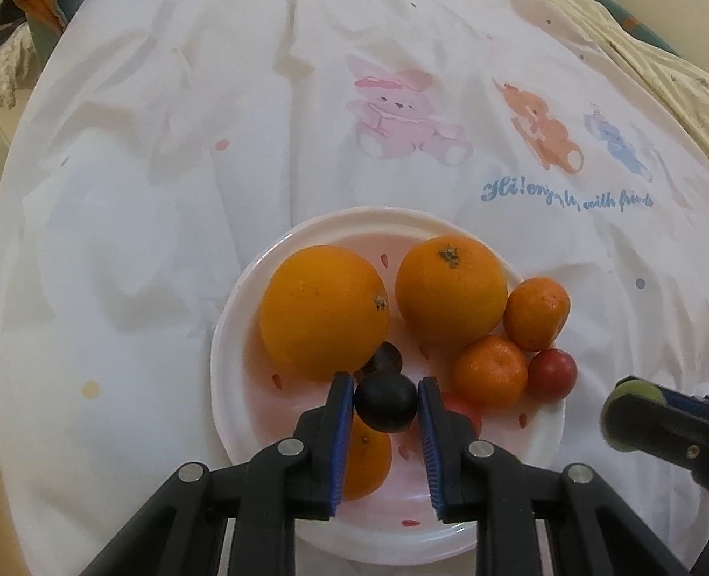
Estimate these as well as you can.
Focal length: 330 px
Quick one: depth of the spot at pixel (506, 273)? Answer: 19.8 cm
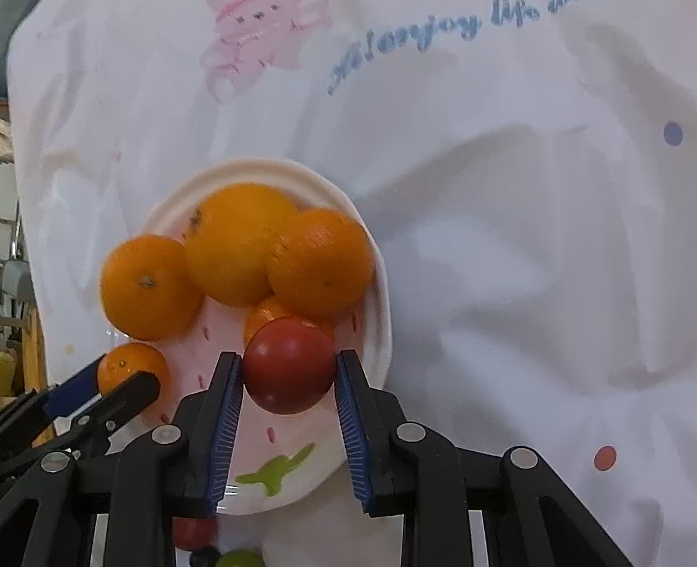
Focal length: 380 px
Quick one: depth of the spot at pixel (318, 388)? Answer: 11.7 cm
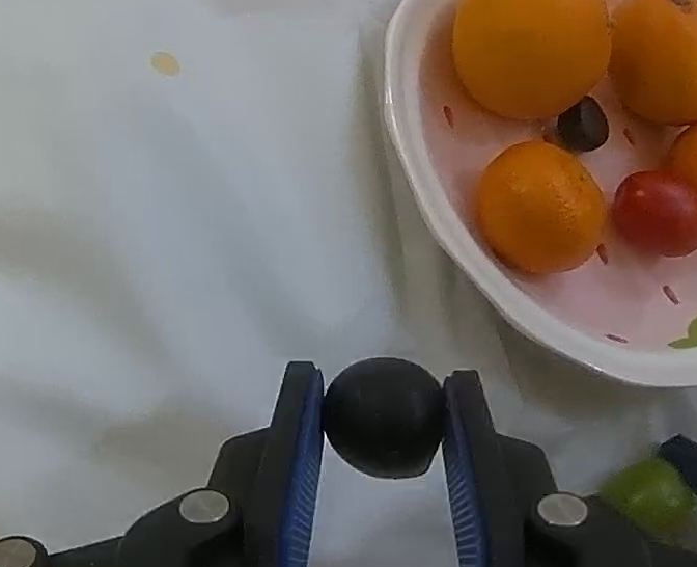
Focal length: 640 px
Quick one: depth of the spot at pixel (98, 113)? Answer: 18.0 cm
